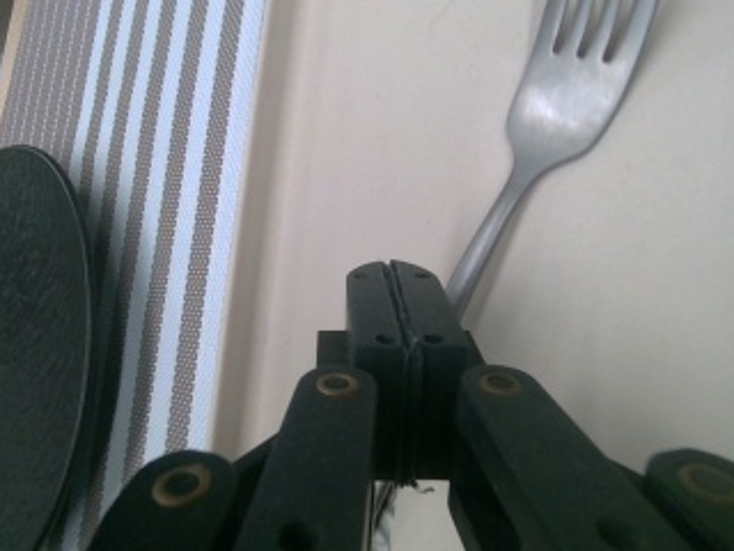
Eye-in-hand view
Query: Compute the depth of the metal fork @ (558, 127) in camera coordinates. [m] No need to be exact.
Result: It's roughly 0.12 meters from the lens.
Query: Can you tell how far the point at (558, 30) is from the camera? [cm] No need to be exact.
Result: Somewhere near 12 centimeters.
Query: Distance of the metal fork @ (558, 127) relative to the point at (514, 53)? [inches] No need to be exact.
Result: Around 1 inch.
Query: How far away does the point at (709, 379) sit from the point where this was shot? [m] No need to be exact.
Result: Around 0.10 meters.
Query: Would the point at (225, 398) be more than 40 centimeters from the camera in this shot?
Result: no
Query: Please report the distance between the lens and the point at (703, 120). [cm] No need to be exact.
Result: Roughly 10 centimeters from the viewpoint.
